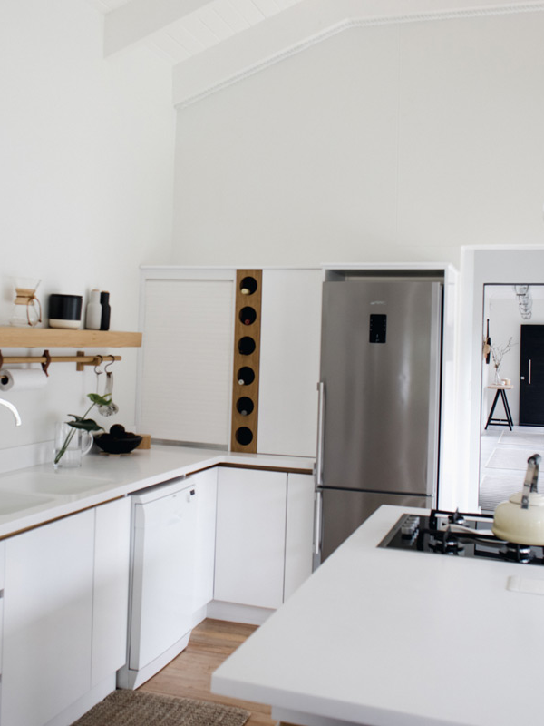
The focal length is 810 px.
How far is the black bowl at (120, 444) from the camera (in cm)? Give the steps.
Edges: (93, 441), (141, 441)
Real size ~ 24.5 cm
Size in the image = 141 - 93 = 48 px
Distance = focal length * real size / size in the image = 810 * 24.5 / 48 = 413.4 cm
